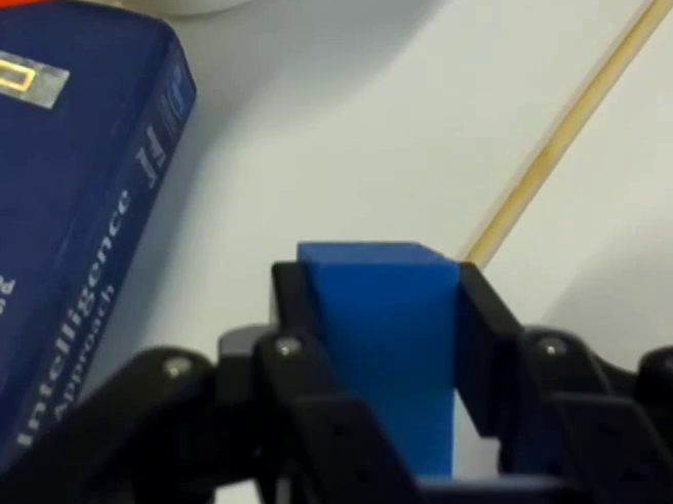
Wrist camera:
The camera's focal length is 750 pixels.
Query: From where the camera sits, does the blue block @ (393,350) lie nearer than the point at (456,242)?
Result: Yep
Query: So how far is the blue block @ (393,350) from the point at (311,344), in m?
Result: 0.044
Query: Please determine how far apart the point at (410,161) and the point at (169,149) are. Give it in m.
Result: 0.082
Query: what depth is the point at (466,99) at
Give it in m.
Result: 0.270
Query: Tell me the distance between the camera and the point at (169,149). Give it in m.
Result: 0.251
